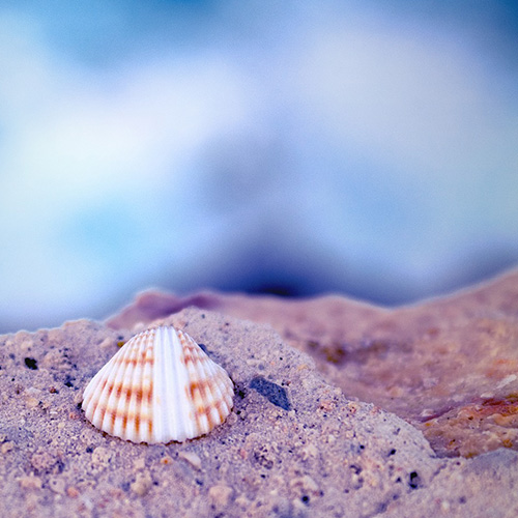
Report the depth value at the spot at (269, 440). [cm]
14
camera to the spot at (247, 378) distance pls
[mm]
157
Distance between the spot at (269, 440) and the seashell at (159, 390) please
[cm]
2
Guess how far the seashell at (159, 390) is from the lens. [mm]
141
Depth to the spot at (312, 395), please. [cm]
15
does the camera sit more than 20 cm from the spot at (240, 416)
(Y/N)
N
